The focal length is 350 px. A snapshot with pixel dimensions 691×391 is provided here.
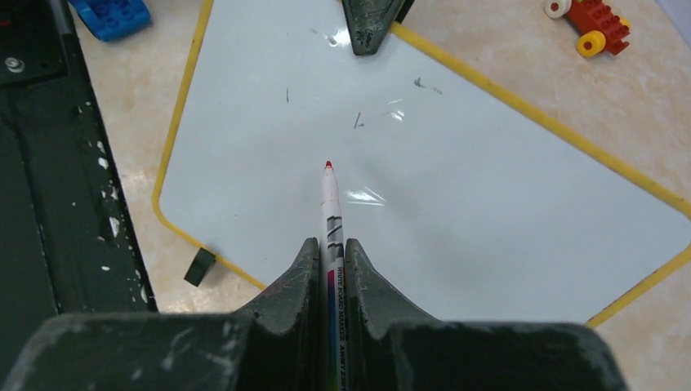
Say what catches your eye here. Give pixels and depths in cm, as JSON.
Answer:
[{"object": "white marker", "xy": [331, 214], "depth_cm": 14.7}]

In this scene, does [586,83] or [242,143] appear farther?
[586,83]

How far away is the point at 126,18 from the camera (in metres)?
0.34

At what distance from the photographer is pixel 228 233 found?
264mm

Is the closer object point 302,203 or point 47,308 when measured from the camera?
point 302,203

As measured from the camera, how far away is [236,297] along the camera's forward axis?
0.984 ft

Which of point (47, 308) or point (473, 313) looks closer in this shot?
point (473, 313)

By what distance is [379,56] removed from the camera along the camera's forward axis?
0.18 meters

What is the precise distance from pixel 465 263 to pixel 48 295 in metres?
0.32

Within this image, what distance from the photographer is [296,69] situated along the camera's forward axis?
200mm

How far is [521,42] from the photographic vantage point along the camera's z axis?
43.0 centimetres

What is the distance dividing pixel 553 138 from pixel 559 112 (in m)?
0.28

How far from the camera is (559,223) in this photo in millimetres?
191

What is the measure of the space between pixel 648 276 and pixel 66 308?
0.40 m

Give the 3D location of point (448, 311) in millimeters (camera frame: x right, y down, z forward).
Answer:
(68, 76, 230)

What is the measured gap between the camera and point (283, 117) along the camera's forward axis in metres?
0.21

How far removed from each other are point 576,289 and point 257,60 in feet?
0.75

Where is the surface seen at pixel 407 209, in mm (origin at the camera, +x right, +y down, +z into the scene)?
(37, 8, 212)
